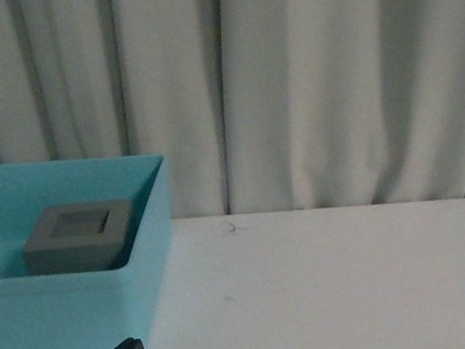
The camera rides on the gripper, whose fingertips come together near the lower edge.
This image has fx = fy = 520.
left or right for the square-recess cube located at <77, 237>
left

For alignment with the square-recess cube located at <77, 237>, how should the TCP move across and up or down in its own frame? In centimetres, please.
21.0 left / 18.2 down

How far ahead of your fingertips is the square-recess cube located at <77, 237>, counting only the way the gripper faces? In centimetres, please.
33.9

